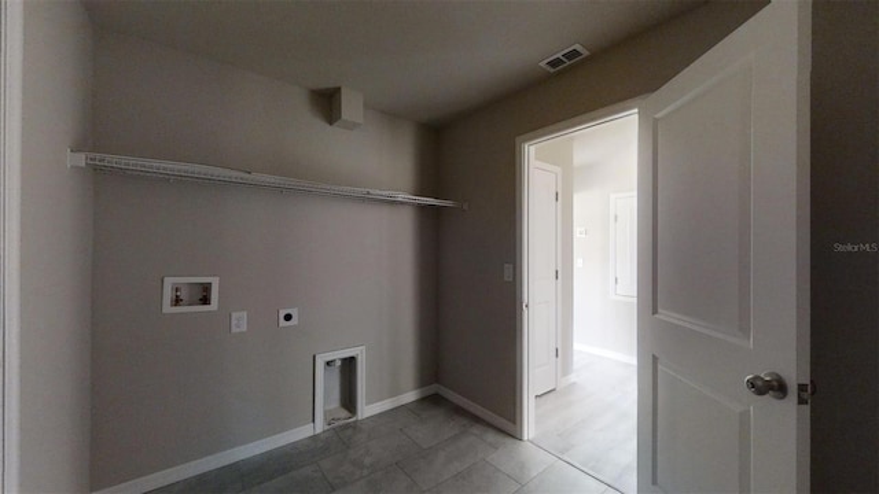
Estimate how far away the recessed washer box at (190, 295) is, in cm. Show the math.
Edge pixels: (161, 295), (218, 294)
True size ≈ 31.8 cm
Apparent size = √((218 - 161)² + (295 - 294)²) = 57 px
Focal length ≈ 320 px
Depth = focal length · true size / apparent size = 320 · 31.8 / 57 = 178.5 cm
